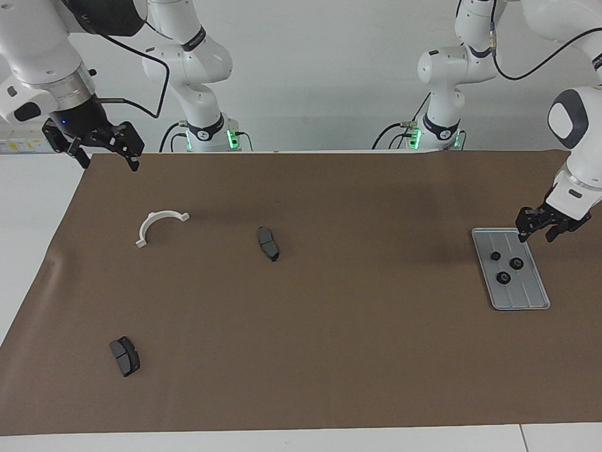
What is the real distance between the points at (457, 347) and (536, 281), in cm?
28.7
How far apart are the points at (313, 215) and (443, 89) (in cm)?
54.9
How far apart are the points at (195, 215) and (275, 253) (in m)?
0.267
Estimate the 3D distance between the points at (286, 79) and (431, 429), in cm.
148.5
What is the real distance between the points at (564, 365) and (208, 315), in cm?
82.5
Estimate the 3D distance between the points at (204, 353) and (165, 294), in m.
0.189
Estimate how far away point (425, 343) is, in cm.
88.5
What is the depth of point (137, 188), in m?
1.143
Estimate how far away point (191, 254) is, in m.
1.017
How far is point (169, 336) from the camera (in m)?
0.885
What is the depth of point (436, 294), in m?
0.962
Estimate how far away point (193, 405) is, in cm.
80.1
